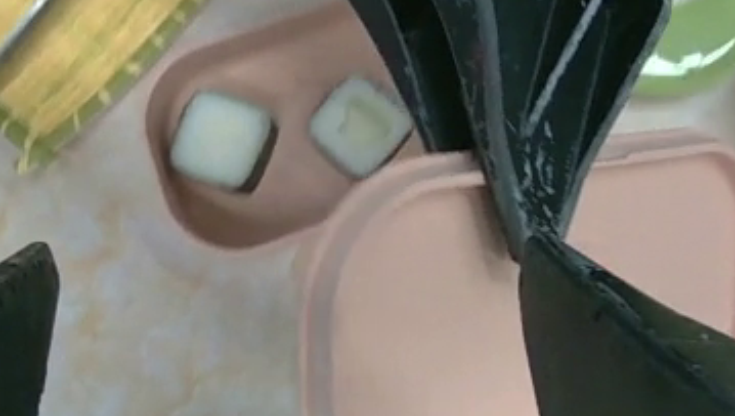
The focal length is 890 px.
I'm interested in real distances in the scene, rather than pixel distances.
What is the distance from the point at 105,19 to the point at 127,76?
0.119 ft

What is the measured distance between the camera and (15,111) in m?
0.433

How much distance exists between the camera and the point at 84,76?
438 millimetres

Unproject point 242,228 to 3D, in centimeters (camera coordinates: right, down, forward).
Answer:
(-6.3, 1.0, 43.7)

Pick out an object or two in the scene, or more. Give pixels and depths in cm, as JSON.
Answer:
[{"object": "pink lunch box lid", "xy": [473, 371], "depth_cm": 23.5}]

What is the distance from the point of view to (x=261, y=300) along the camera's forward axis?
0.437 meters

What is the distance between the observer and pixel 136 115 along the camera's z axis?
1.468ft

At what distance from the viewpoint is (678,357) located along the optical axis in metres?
0.099

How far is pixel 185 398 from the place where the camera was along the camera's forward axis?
43.4cm

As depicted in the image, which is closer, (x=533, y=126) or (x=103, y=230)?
(x=533, y=126)

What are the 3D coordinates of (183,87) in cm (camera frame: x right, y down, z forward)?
(-9.4, -6.2, 44.1)

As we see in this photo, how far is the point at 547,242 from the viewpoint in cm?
14.8

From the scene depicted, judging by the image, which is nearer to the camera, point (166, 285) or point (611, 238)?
point (611, 238)

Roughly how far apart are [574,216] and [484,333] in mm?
45

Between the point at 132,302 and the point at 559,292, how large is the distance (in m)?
0.341

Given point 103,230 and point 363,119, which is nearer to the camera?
point 363,119

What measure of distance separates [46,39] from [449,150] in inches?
11.52

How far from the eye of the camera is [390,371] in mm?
221
